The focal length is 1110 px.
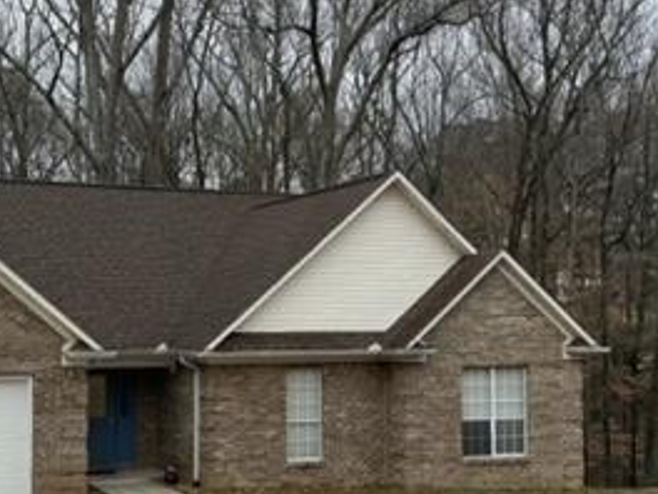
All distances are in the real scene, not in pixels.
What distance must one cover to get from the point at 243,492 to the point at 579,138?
19129 mm

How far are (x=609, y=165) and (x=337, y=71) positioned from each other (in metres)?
8.46

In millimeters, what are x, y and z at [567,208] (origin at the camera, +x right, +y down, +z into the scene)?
(7243, -1165, 35312)

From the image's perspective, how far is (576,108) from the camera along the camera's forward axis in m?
32.9

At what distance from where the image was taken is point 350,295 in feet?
70.6

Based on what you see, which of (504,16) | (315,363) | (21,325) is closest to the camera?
(21,325)

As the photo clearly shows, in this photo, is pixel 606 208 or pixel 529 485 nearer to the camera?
pixel 529 485

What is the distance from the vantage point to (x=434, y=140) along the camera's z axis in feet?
121

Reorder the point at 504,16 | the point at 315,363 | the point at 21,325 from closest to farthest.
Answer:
the point at 21,325, the point at 315,363, the point at 504,16

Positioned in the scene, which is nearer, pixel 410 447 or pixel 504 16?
pixel 410 447

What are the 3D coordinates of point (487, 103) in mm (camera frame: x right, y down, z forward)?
(4893, -4488, 35912)

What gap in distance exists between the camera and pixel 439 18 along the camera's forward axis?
107 feet

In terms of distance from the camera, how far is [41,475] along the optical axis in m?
17.0

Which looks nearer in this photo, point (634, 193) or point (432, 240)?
point (432, 240)

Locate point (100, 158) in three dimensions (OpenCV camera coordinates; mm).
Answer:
(-6480, -2519, 31087)

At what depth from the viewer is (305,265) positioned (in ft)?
68.7

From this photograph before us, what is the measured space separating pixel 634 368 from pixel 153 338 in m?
17.4

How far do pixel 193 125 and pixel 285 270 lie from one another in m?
17.0

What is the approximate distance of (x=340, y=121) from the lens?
118 ft

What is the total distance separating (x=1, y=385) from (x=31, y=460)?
127 cm

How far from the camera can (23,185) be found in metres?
22.9

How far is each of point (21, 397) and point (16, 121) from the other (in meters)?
19.3

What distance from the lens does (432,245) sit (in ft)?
74.0
